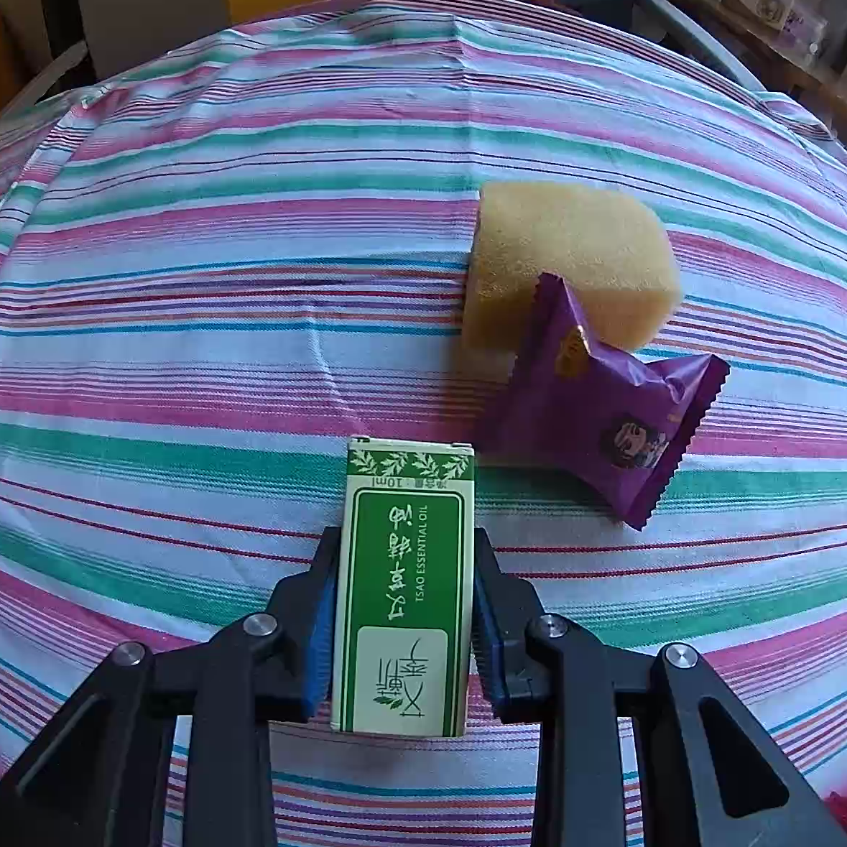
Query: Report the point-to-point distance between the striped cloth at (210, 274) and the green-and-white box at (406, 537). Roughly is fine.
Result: 135 mm.
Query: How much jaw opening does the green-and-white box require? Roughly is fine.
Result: 29 mm.
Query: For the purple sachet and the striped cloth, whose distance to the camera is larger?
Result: The striped cloth.
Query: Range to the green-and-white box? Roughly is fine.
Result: 97 mm.
